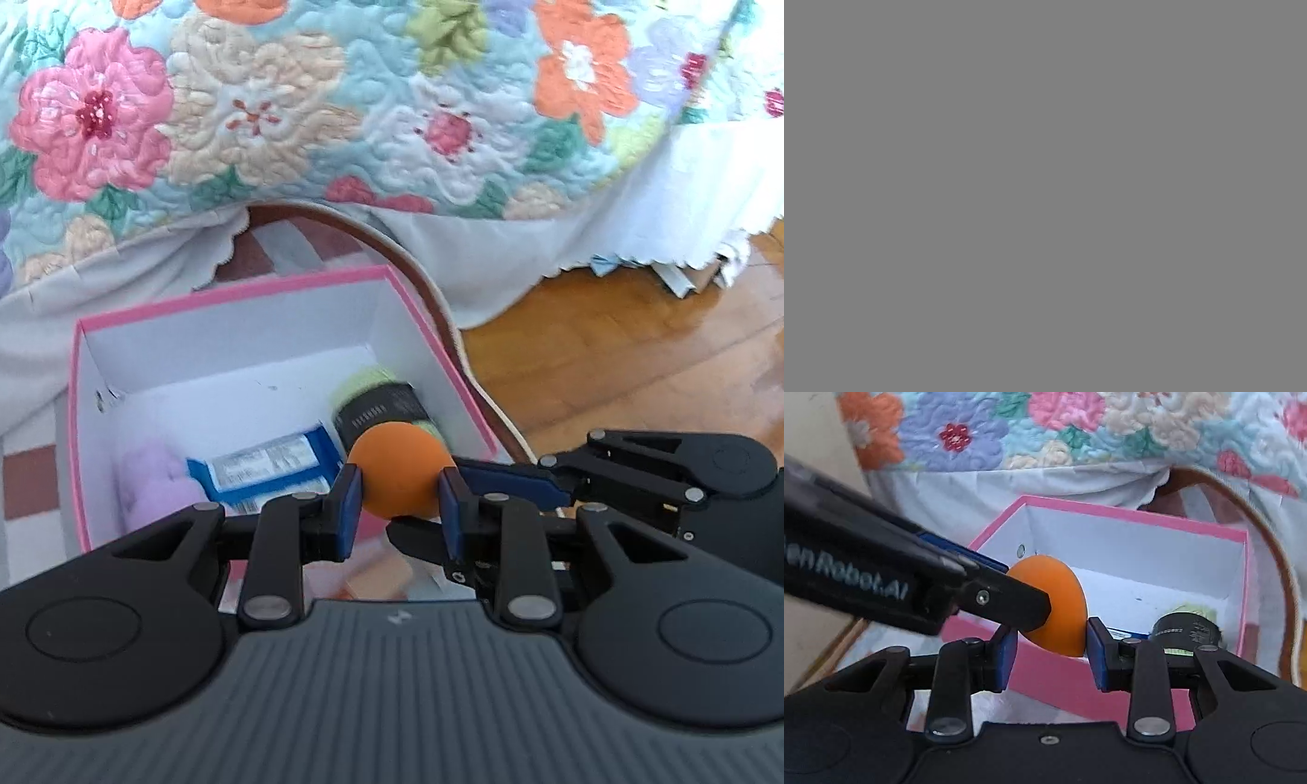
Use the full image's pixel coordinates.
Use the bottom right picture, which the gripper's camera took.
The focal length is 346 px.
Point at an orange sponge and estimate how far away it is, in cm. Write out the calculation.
Location: (1061, 617)
Edge pixels: (1038, 555), (1064, 655)
Size in pixels = sqrt((1064 - 1038)^2 + (655 - 555)^2) = 103 px
Real size: about 4.5 cm
Depth = focal length * real size / size in pixels = 346 * 4.5 / 103 = 15.1 cm
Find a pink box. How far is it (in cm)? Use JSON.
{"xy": [1245, 589], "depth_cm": 27.2}
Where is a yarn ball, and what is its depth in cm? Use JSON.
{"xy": [1187, 625], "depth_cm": 29.3}
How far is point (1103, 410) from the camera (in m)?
0.399
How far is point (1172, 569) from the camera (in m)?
0.407
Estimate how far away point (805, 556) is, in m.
0.058
